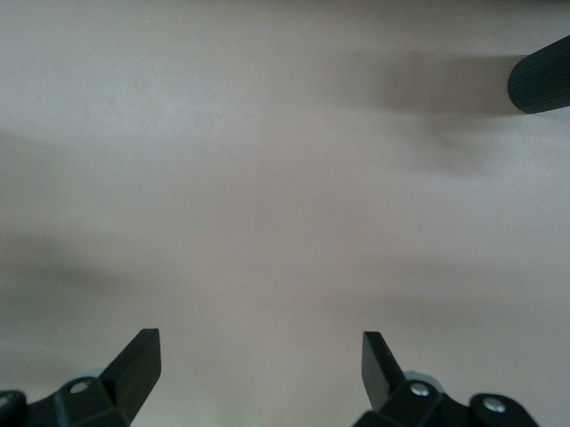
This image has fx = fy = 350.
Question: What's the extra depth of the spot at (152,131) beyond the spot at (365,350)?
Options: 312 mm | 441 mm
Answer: 441 mm

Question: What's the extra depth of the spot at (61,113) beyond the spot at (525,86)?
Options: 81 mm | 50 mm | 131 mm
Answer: 81 mm

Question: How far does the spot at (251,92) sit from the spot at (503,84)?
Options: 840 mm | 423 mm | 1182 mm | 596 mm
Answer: 423 mm

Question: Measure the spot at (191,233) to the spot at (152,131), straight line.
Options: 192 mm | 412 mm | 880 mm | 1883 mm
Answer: 192 mm

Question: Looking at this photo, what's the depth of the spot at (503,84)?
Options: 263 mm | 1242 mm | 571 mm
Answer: 571 mm

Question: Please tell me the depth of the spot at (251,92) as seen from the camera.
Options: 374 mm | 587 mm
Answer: 587 mm

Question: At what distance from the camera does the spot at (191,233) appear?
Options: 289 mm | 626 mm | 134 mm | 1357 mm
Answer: 626 mm

